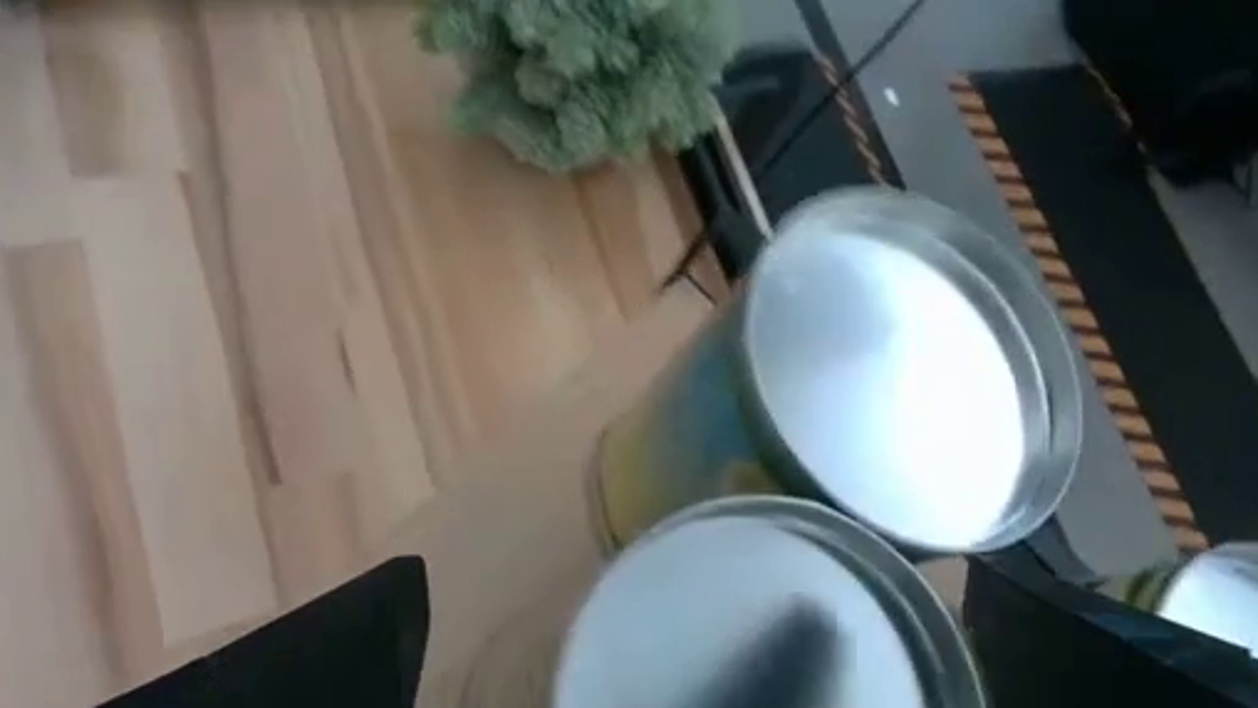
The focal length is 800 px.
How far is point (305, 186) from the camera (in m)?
0.376
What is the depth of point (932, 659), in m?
0.122
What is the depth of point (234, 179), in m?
0.366
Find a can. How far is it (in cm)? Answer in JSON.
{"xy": [867, 394], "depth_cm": 13.6}
